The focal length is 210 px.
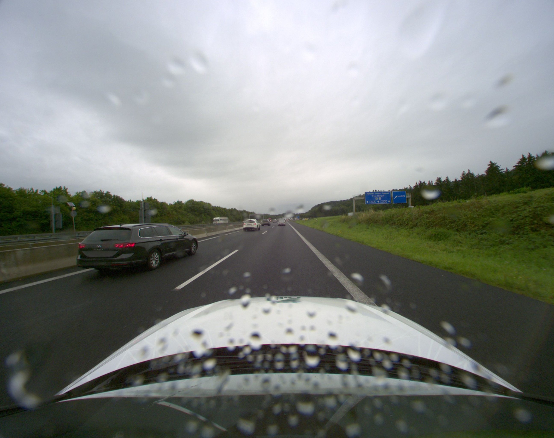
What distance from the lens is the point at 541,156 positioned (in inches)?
2618

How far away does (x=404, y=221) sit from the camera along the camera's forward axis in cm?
1675

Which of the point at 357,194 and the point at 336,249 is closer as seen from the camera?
the point at 336,249

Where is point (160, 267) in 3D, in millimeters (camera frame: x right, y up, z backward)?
(-3922, -1613, -6762)

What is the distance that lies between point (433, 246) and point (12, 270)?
602 inches

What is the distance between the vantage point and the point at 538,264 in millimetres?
6173

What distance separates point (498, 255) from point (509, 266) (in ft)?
5.28

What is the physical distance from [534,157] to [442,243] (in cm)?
9786

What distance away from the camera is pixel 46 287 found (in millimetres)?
4887

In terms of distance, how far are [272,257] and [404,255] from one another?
214 inches

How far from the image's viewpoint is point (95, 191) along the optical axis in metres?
63.7

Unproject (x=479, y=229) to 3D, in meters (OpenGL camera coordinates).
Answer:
(9.54, -0.56, -9.96)

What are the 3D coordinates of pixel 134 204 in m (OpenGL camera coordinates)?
(-52.43, 4.53, -74.12)

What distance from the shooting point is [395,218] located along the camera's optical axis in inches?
724

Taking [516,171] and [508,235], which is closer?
[508,235]

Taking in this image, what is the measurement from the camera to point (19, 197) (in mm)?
46089

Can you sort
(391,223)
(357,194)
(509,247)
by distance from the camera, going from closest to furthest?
(509,247) → (391,223) → (357,194)

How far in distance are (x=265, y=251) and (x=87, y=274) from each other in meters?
6.43

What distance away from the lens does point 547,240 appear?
7.09 m

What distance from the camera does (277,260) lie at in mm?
7705

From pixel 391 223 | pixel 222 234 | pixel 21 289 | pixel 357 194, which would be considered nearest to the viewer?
pixel 21 289

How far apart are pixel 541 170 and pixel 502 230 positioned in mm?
94376
